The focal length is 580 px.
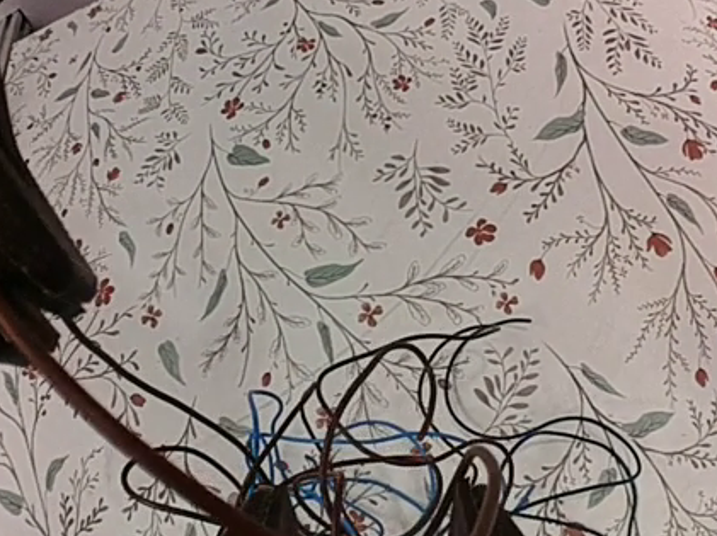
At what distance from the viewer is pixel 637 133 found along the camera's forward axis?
0.33m

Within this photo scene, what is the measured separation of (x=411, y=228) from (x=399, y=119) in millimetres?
82

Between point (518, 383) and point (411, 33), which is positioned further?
point (411, 33)

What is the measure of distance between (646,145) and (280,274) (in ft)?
0.79

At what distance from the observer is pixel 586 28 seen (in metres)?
0.38

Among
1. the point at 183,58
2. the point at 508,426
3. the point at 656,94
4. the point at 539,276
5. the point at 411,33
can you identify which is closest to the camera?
the point at 508,426

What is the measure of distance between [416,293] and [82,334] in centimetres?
22.0

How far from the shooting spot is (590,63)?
362 millimetres

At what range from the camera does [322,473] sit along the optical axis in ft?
0.96

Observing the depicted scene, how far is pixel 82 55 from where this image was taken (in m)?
0.49

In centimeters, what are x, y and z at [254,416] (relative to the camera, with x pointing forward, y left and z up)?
(31.3, 5.7, -8.3)

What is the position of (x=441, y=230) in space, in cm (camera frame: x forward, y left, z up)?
(33.5, -4.9, 2.2)

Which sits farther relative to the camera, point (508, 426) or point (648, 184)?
point (648, 184)

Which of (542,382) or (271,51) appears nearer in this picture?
(542,382)

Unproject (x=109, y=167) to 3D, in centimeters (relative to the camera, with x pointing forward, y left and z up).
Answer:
(41.3, 19.1, 7.4)

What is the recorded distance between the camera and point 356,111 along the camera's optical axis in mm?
384

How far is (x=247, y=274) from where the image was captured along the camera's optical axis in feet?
1.15

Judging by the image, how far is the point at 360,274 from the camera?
1.100 ft

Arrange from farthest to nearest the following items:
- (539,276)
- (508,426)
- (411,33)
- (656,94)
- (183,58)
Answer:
1. (183,58)
2. (411,33)
3. (656,94)
4. (539,276)
5. (508,426)

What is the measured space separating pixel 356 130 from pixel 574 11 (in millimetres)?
192

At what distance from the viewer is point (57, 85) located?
1.557 feet

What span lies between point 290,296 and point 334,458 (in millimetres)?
98

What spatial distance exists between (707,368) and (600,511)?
0.10 m
